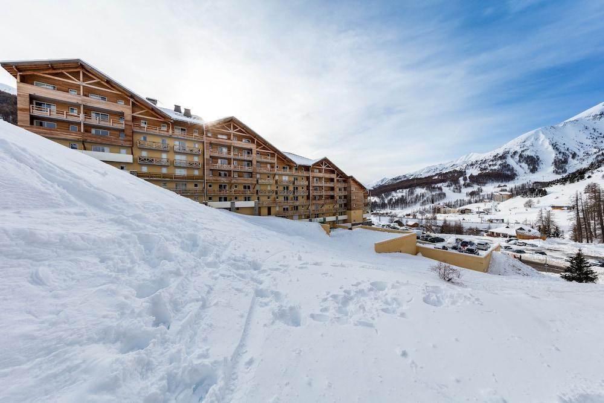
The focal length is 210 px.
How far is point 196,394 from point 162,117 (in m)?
29.6

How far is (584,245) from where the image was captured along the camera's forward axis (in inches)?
1540

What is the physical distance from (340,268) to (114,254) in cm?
700

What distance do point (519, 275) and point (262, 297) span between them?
26.2 meters

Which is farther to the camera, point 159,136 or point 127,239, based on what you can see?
point 159,136

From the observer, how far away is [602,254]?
3300 centimetres

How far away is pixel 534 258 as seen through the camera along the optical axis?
3184cm

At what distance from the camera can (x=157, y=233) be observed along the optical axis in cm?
696

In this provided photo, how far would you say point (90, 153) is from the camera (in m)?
20.5

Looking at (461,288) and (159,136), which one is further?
(159,136)

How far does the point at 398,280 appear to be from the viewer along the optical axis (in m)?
7.62

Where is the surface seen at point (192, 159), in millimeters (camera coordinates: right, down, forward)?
(-13866, -5377, 27078)

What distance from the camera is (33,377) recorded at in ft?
8.28

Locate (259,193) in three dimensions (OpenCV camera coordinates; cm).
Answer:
(-648, -129, 3238)

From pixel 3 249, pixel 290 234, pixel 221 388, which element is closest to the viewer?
pixel 221 388

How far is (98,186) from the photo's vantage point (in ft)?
28.2

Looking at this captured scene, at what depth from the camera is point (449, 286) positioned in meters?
7.80

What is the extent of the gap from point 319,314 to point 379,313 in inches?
60.6

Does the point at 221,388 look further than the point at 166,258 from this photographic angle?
No

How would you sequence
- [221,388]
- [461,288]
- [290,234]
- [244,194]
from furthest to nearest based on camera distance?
[244,194]
[290,234]
[461,288]
[221,388]

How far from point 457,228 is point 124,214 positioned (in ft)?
245

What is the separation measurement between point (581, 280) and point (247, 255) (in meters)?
28.3

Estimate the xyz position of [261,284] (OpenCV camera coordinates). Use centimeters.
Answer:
(-120, 245, 625)
